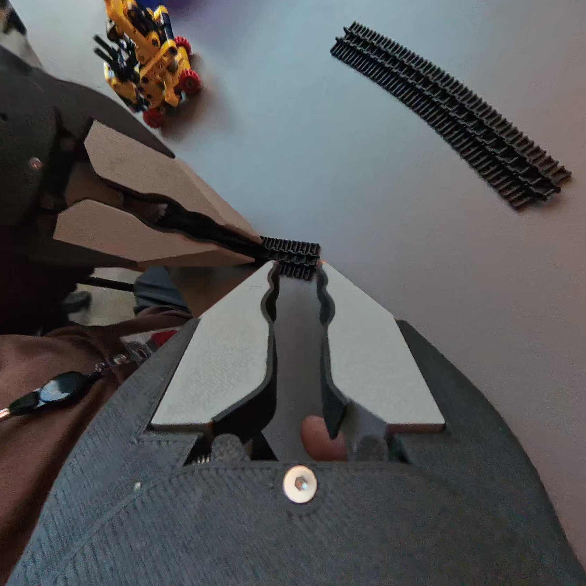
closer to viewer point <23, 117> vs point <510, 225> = point <510, 225>
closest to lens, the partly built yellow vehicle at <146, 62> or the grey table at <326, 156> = grey table
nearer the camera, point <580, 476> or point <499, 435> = point <499, 435>
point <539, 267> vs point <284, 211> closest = point <539, 267>
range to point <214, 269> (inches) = 7.8
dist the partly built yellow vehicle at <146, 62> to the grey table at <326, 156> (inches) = 7.0
